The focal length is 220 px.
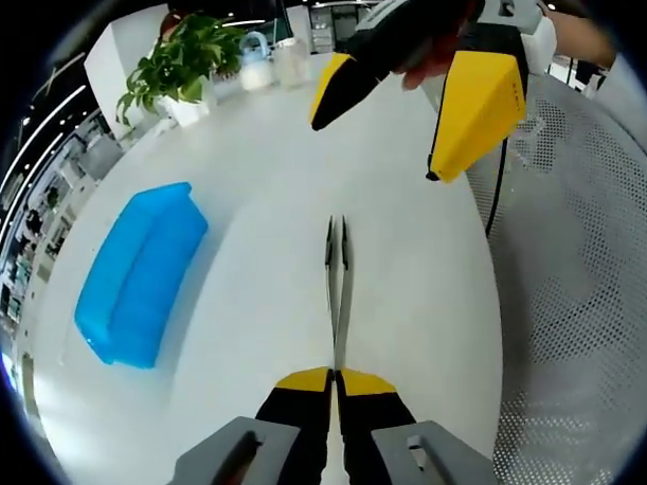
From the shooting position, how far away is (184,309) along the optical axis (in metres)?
0.158

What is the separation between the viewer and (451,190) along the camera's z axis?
0.189 metres

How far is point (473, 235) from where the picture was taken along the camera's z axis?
0.156 meters

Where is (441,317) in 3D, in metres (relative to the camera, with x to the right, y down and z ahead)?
(0.077, 0.048, 0.126)

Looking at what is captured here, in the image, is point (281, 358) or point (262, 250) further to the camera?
point (262, 250)

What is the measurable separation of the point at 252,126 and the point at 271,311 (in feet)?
1.104

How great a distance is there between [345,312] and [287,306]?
0.040m

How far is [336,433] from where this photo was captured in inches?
3.70

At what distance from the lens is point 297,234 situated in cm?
18.3

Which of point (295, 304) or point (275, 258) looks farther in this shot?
point (275, 258)

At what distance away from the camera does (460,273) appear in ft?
0.460

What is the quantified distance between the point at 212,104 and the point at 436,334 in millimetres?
739

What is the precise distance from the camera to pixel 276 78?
0.584 metres

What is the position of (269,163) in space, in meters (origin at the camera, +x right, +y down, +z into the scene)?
(-0.066, -0.097, 0.256)

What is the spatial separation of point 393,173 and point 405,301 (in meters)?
0.134

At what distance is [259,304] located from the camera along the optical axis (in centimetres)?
15.2

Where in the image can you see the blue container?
[139,264]

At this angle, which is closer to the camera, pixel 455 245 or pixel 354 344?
pixel 354 344
